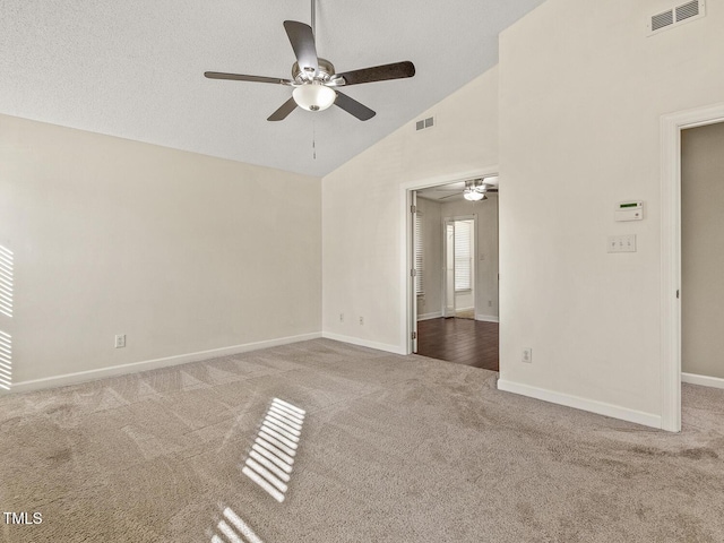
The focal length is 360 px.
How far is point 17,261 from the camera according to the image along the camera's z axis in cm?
335

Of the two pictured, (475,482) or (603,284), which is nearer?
(475,482)

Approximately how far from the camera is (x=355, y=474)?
206 centimetres

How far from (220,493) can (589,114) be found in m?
3.70

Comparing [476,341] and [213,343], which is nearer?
[213,343]

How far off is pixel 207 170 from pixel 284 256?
156 centimetres

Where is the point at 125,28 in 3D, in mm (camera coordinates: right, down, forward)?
(-1732, -1774, 2635)

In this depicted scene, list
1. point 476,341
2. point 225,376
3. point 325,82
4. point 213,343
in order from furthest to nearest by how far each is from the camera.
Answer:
point 476,341 > point 213,343 > point 225,376 > point 325,82

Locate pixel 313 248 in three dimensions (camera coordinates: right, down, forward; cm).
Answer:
(-77, -37, 577)

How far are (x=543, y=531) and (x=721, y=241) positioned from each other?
3648 millimetres

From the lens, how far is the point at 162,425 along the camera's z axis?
2693 mm

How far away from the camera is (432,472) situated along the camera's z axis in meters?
2.06

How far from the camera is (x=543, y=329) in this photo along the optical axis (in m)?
3.19

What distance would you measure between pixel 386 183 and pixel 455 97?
134 centimetres

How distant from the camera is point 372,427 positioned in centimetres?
266

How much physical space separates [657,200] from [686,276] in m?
1.76

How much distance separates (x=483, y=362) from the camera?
14.4 ft

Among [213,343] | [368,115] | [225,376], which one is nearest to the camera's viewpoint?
[368,115]

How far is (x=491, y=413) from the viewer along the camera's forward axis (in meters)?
2.87

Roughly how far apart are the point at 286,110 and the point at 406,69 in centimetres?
108

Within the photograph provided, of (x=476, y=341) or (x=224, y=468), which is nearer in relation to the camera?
(x=224, y=468)

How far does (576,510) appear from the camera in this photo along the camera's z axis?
1.74 metres

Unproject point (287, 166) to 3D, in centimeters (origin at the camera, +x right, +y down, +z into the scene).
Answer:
(-108, -153, 527)
